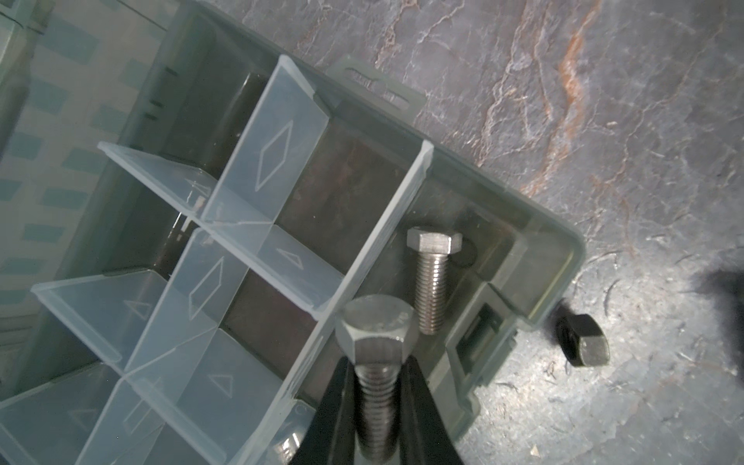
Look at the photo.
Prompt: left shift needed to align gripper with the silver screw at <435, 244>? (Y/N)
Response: N

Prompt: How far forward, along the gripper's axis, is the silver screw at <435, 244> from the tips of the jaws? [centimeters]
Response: 4.3 centimeters

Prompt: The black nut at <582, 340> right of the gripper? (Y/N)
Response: Y

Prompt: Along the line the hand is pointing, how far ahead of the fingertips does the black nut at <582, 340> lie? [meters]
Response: 0.019 meters

